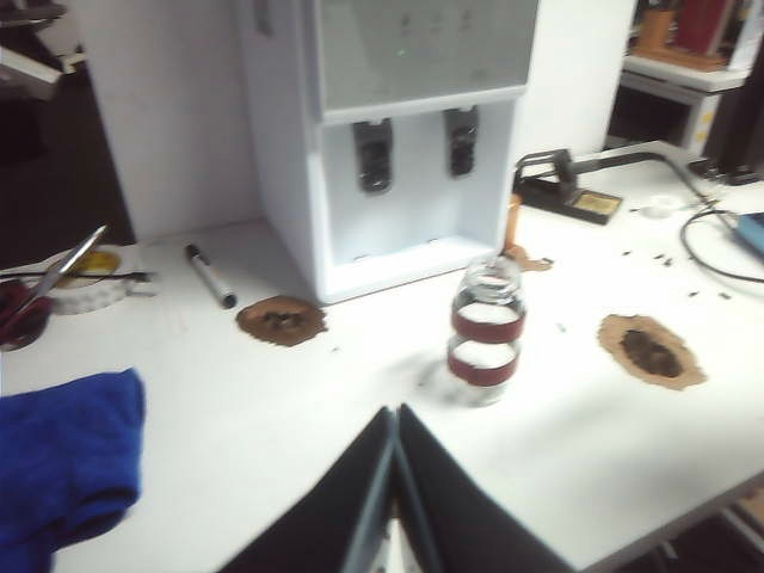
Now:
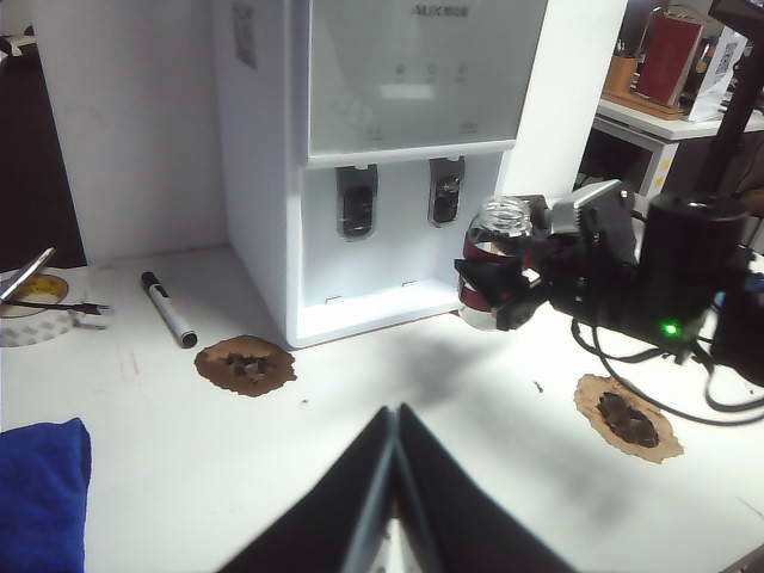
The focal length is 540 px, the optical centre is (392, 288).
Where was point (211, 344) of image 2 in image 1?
[250, 304]
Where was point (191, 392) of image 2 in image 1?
[232, 345]
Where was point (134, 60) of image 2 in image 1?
[165, 44]
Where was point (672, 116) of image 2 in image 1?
[711, 67]
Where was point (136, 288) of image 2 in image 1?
[181, 259]
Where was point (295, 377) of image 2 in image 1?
[326, 329]
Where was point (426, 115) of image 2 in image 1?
[434, 65]
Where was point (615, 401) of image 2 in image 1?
[639, 338]
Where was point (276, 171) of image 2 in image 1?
[296, 132]
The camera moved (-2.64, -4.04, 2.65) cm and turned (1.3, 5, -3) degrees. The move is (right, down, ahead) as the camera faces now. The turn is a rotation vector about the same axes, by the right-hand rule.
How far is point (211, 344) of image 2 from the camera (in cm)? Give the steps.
Same point in image 1: (250, 304)
Lens distortion: small
Without the rotation = (250, 304) rotated by (-1.3, -5, 3) degrees = (197, 308)
Shift in y = 308 − 344 = -36 px
Pixels from centre = 308 − 288 = 20 px
Depth = (focal length × move down − pixels from centre × move ahead) / shift = (540 × (-4.04) − 20 × 2.65) / (-36) = (-2181.6 − 53) / (-36) = -2234.6 / (-36) = 62.1 cm
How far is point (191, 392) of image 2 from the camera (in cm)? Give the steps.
Same point in image 1: (232, 345)
Lens distortion: small
Without the rotation = (232, 345) rotated by (-1.3, -5, 3) degrees = (176, 349)
Shift in y = 349 − 392 = -43 px
Pixels from centre = 349 − 288 = 61 px
Depth = (focal length × move down − pixels from centre × move ahead) / shift = (540 × (-4.04) − 61 × 2.65) / (-43) = (-2181.6 − 161.65) / (-43) = -2343.25 / (-43) = 54.5 cm
